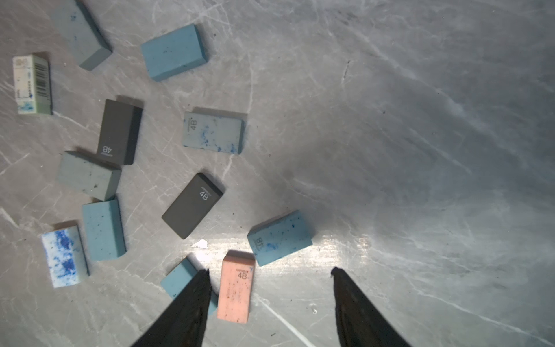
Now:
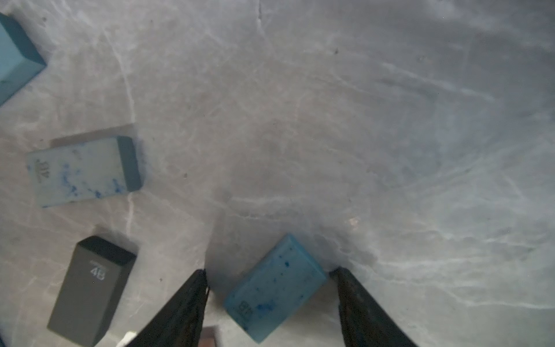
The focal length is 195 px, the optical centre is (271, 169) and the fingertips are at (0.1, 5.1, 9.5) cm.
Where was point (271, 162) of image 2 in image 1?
[324, 165]
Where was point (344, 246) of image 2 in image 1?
[353, 231]
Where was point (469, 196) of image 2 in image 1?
[439, 225]
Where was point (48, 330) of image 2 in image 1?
[162, 220]
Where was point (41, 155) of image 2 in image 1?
[194, 115]
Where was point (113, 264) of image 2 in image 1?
[215, 193]
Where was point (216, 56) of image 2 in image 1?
[310, 91]
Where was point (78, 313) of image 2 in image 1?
[183, 215]
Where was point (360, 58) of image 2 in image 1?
[397, 121]
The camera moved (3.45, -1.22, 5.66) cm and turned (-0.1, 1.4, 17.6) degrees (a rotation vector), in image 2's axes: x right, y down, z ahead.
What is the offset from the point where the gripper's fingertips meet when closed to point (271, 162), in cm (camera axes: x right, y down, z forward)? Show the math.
In image 1: (324, 165)
Lens distortion: small
Corrected for the turn = (324, 165) rotated by (0.1, -1.4, -17.6) degrees = (315, 150)
Shift in x = 315 - 271 = 44 px
Pixels from centre = 315 - 271 = 44 px
Depth = (focal length × move right - pixels from centre × move ahead) / shift = (195 × 3.45 - 44 × 5.66) / 44 = (672.75 - 249.04) / 44 = 423.71 / 44 = 9.6 cm
Right of the camera = (x - centre x) × depth / focal length = (271 - 271) × 9.6 / 195 = 0.0 cm
Down from the camera = (y - centre y) × depth / focal length = (162 - 169) × 9.6 / 195 = -0.3 cm
From the fingertips = (right, down, depth) - fingertips = (0.0, -0.3, 9.6) - (0.1, 5.1, 9.5) = (-0.1, -5.4, 0.1) cm
If I closed now, would that point be between the fingertips? no
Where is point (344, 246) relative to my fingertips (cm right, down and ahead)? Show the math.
In image 1: (353, 231)
Lens distortion: small
Corrected for the turn = (353, 231) rotated by (0.1, -1.4, -17.6) degrees = (362, 203)
Shift in y = 203 - 246 = -43 px
Pixels from centre = 203 - 169 = 34 px
Depth = (focal length × move down - pixels from centre × move ahead) / shift = (195 × (-1.22) - 34 × 5.66) / (-43) = (-237.9 - 192.44) / (-43) = -430.34 / (-43) = 10.0 cm
Right of the camera ≈ 3.8 cm
Down from the camera ≈ 3.7 cm
From the fingertips = (right, down, depth) - fingertips = (3.8, 3.7, 10.0) - (0.1, 5.1, 9.5) = (3.7, -1.4, 0.5) cm
If I closed now, would that point be between the fingertips? maybe
